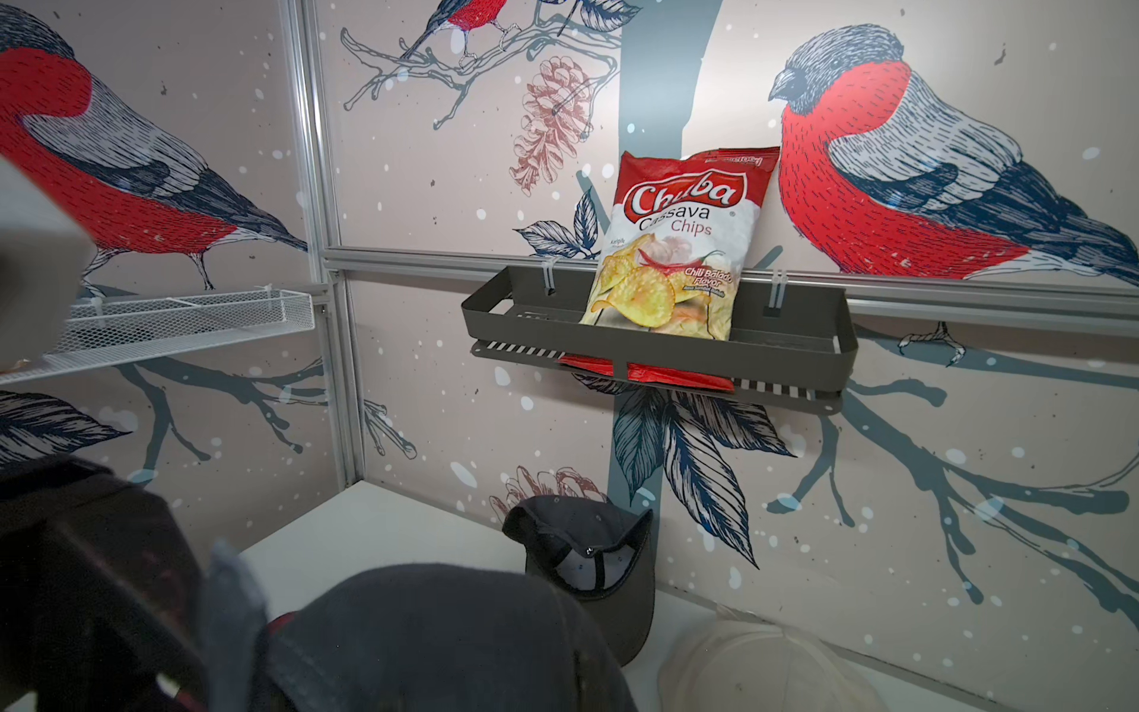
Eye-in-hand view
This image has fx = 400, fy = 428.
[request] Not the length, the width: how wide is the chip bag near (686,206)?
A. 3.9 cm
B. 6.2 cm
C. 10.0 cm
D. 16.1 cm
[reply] D.
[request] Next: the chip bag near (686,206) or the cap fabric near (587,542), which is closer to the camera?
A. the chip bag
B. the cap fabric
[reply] A.
